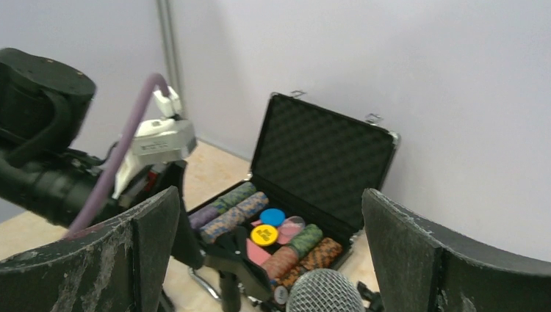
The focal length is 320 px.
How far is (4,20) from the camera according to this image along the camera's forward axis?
0.61m

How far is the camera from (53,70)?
24.8cm

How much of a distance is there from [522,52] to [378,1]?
0.24m

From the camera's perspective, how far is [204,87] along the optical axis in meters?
0.91

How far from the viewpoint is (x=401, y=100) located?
1.975ft

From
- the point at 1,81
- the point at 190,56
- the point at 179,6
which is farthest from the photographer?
the point at 190,56

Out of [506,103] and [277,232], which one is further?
[277,232]

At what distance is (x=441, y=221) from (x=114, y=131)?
33.02 inches

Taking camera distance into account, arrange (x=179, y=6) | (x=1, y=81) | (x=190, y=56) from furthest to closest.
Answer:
(x=190, y=56) > (x=179, y=6) > (x=1, y=81)

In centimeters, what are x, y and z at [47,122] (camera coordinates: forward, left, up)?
(23.7, 17.1, 2.5)

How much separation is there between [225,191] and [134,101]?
0.41 metres

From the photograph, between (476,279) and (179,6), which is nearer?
(476,279)

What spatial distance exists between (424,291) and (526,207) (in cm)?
61.1

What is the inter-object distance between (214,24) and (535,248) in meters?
0.83

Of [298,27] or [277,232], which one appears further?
[298,27]

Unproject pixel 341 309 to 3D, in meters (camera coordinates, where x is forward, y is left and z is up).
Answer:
(0.196, -0.041, -0.095)

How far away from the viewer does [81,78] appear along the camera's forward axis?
26.3 cm

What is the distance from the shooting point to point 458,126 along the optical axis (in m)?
0.56

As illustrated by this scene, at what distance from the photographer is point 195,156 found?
2.962ft

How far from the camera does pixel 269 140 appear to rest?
0.73m

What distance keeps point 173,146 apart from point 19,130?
112mm

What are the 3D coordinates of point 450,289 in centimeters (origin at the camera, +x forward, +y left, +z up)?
(7.4, -4.2, -3.2)

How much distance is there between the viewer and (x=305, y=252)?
0.57 meters
